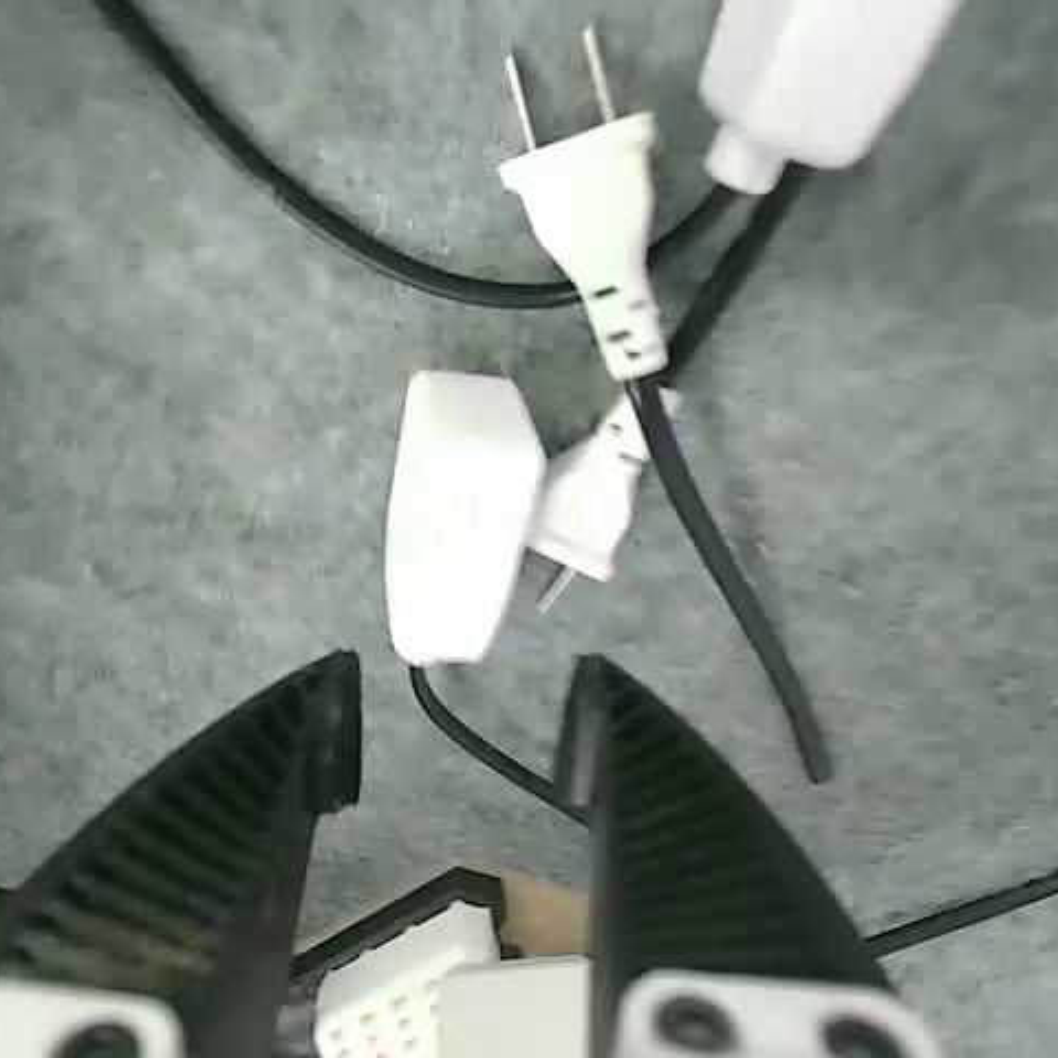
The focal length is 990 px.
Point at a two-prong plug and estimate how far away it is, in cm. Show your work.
Position in the image: (574, 177)
Opposite edges: (525, 208), (652, 201)
Size in the image = sqrt((652 - 525)^2 + (208 - 201)^2) = 127 px
True size ≈ 2.0 cm
Distance = focal length * true size / size in the image = 990 * 2.0 / 127 = 15.6 cm
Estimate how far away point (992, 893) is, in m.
0.26
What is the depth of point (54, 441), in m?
0.19
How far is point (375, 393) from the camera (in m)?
0.19
